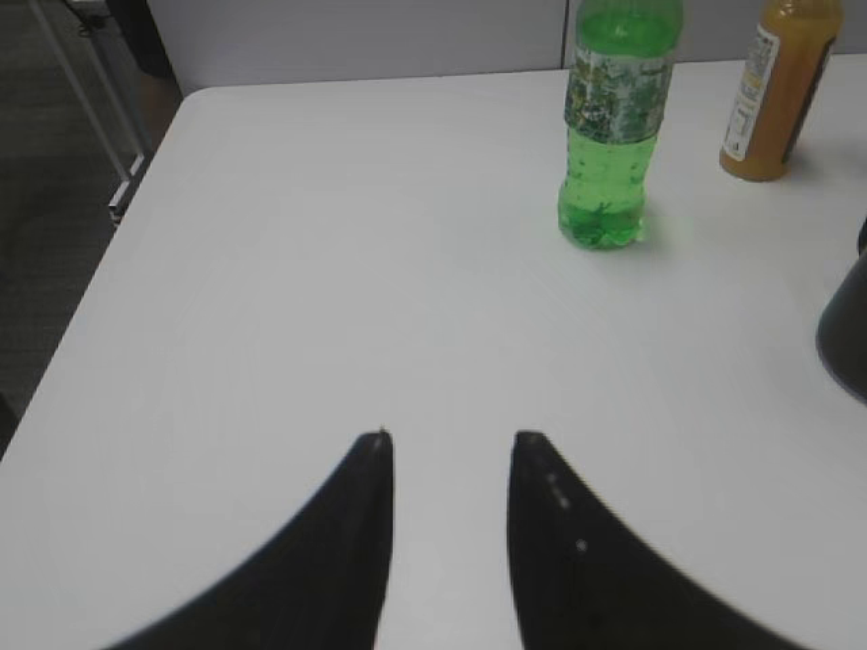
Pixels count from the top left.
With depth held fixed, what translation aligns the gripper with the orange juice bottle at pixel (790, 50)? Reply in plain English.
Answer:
You point straight at the orange juice bottle at pixel (790, 50) after moving 0.227m to the right and 0.076m up.
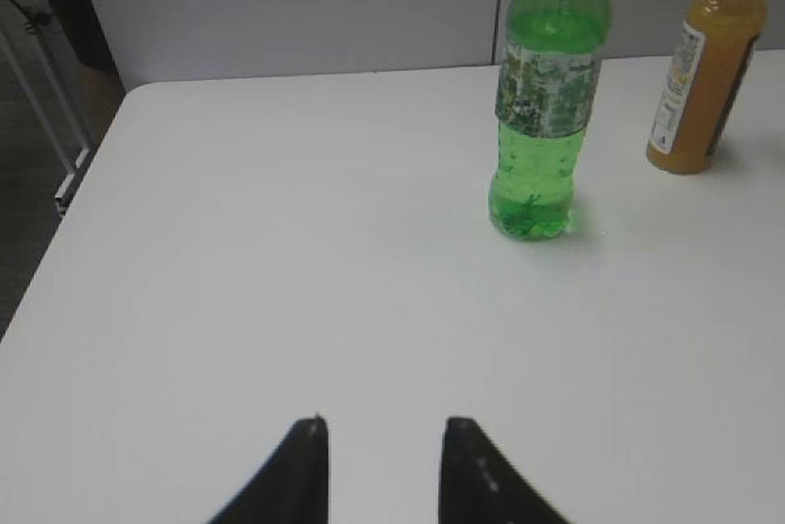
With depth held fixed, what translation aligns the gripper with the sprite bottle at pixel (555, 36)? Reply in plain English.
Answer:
You point straight at the sprite bottle at pixel (555, 36) after moving 0.099m to the right and 0.082m up.
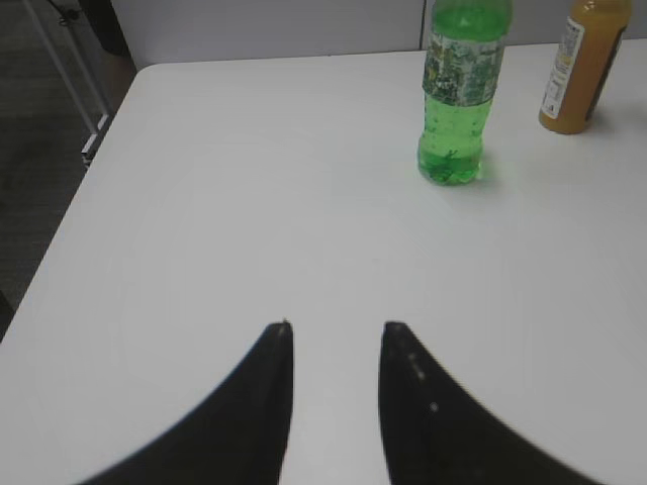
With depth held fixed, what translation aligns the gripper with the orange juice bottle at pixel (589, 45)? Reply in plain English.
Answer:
You point straight at the orange juice bottle at pixel (589, 45) after moving 0.230m to the right and 0.069m up.
